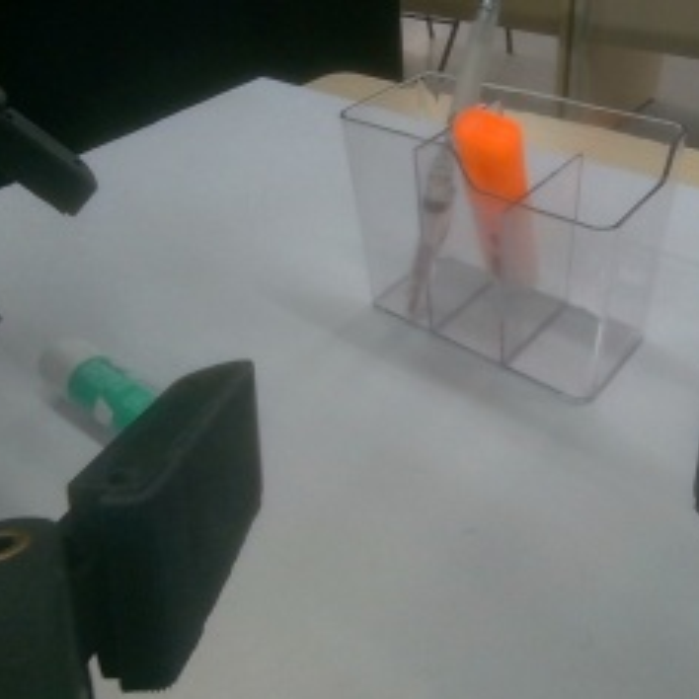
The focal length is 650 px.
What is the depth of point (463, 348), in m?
0.308
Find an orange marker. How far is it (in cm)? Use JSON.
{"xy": [493, 170], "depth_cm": 23.3}
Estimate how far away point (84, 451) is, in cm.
27.6
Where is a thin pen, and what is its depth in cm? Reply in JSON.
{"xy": [436, 208], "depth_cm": 26.1}
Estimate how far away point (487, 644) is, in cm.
20.3
